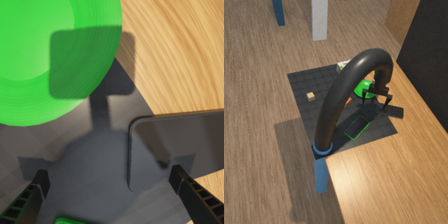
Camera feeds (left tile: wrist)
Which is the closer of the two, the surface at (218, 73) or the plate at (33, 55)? The plate at (33, 55)
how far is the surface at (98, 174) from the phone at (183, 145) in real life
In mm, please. 81 millimeters
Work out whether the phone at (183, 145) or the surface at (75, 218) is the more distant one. The surface at (75, 218)
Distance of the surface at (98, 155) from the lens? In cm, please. 12.5 centimeters
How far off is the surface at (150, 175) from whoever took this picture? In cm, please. 12.8 centimeters
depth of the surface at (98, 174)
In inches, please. 5.1 inches
